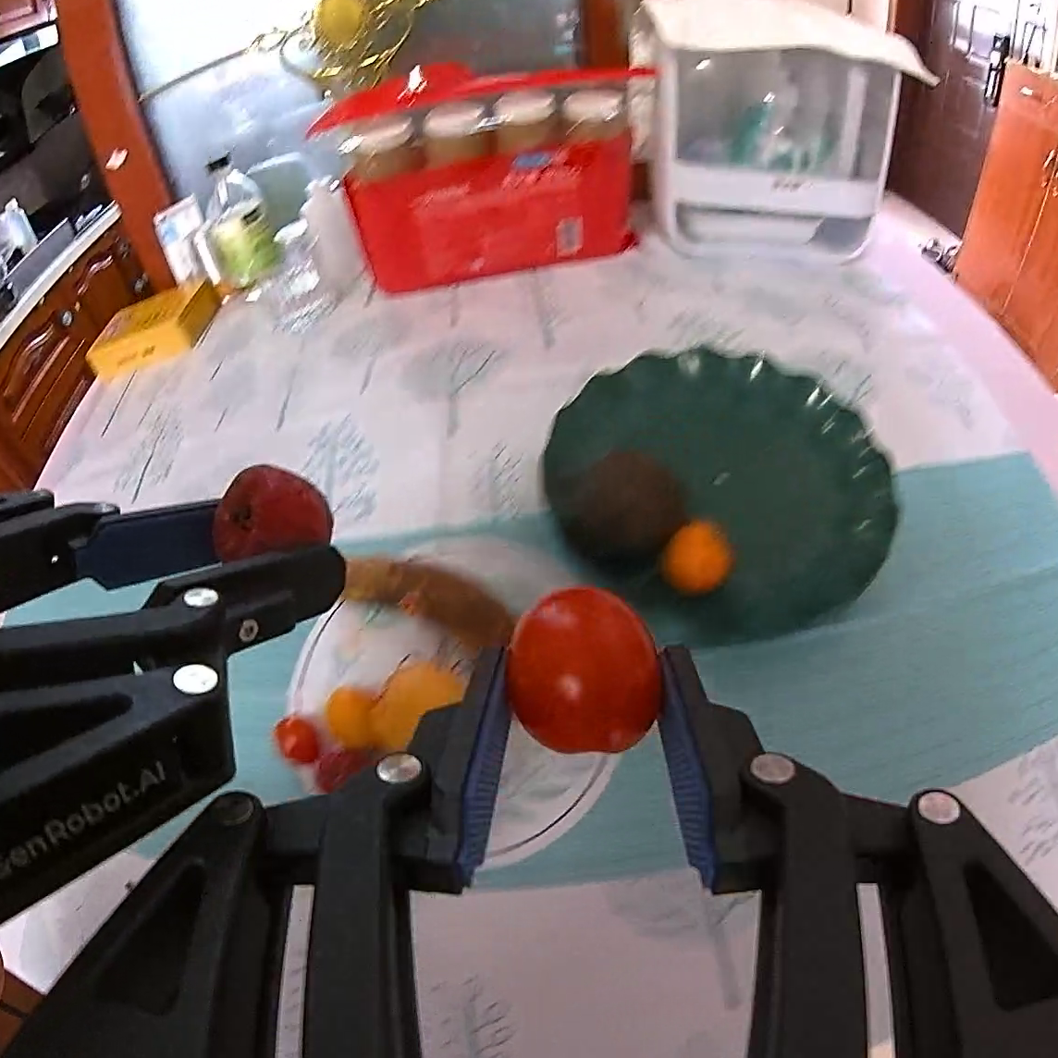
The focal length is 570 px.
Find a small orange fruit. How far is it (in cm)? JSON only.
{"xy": [696, 555], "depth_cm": 31.0}
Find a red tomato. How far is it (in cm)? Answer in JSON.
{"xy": [583, 680], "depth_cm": 10.4}
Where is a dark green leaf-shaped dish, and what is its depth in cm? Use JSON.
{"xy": [768, 455], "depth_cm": 38.7}
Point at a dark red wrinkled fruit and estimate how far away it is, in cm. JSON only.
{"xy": [269, 509], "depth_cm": 12.3}
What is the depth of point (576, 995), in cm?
20.2
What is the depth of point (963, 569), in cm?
33.0
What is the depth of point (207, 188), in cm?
56.1
